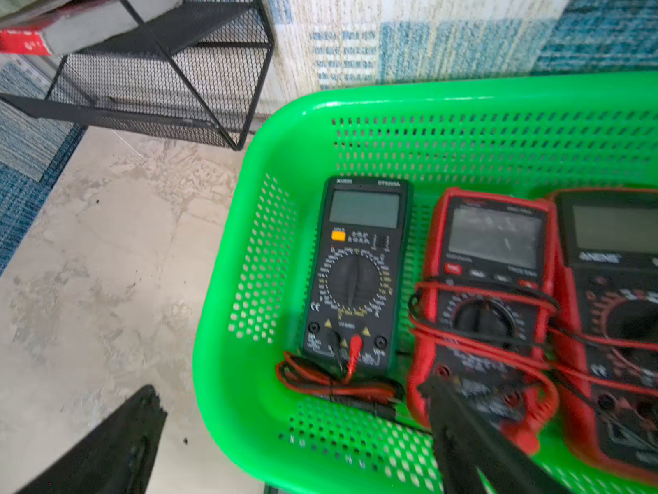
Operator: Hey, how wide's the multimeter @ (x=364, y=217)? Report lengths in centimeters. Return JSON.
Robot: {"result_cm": 7.6}
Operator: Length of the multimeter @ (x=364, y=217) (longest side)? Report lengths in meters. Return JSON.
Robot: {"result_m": 0.160}
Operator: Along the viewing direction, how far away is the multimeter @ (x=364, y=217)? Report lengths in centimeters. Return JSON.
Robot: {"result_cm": 26.4}
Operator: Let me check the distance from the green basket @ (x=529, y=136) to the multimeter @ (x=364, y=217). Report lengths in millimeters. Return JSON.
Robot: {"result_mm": 140}
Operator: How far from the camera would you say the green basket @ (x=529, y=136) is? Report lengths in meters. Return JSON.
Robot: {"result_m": 0.221}
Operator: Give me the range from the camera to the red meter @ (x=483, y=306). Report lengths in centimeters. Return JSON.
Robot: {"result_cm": 19.4}
